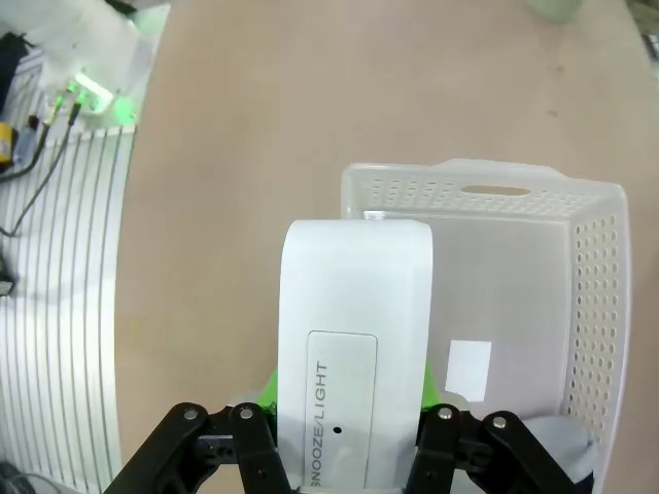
<question>Okay, the spot at (74,384) versus the spot at (332,256): which one's closer to the camera?</question>
<answer>The spot at (332,256).</answer>
<question>Of the spot at (309,408) and the spot at (571,360), which sits deeper in the scene?</question>
<answer>The spot at (571,360).</answer>
<question>Estimate the real-world distance between the spot at (571,360) and the spot at (332,256).</question>
<answer>24.7 cm.</answer>
<question>How far off is the spot at (292,76) from the spot at (74,384)?</question>
<answer>51.8 cm.</answer>
<question>What's the distance from my viewpoint to the spot at (292,76)?</question>
<answer>32.0 cm.</answer>
<question>Estimate how far the spot at (326,21) lies from the spot at (552,427) in the physical scene.</question>
<answer>41.2 cm.</answer>
